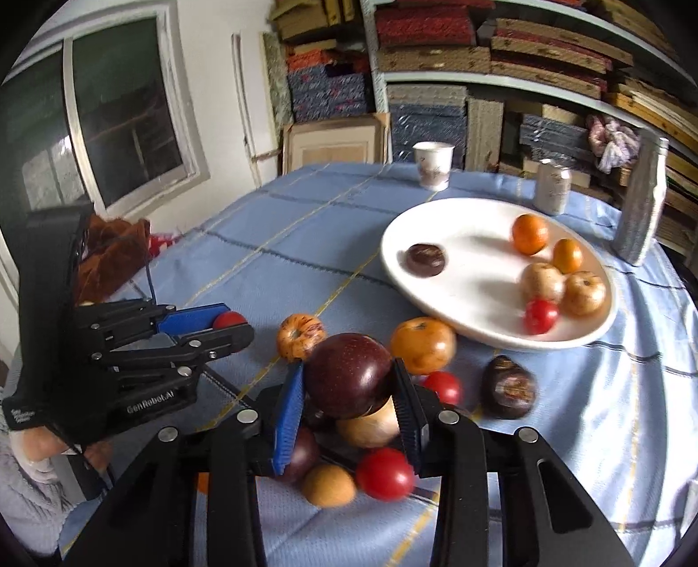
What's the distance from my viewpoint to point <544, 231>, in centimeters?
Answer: 24.6
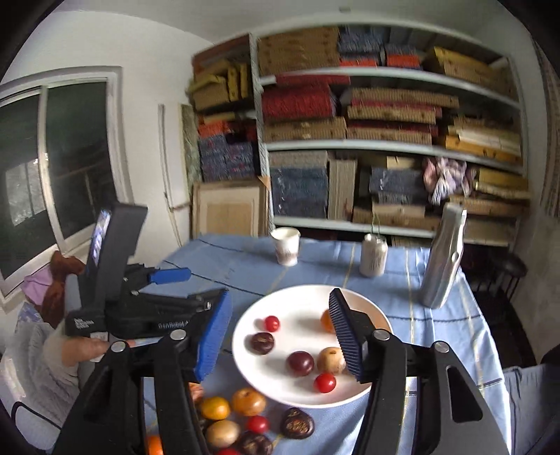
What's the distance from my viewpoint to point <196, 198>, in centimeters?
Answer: 160.7
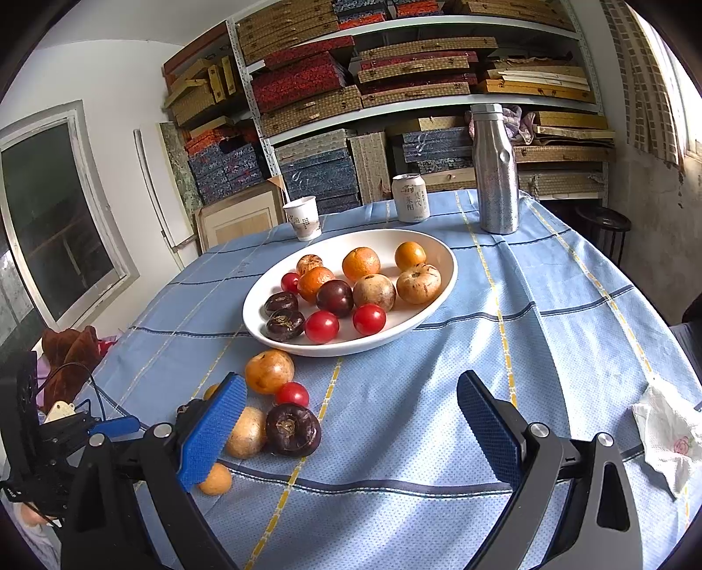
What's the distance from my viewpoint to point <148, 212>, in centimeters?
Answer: 117.3
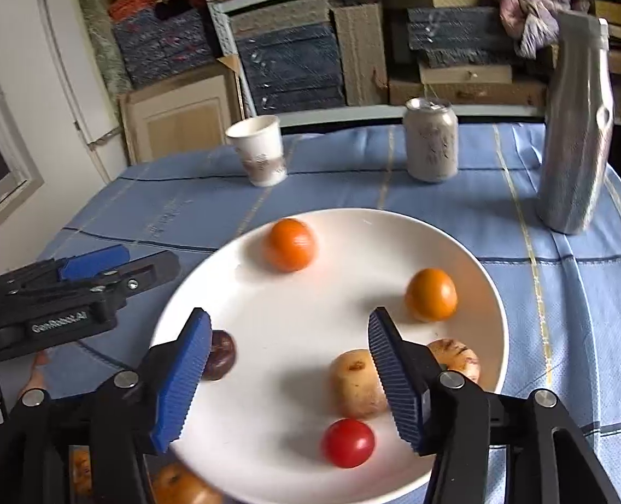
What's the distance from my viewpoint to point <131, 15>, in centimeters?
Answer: 112.4
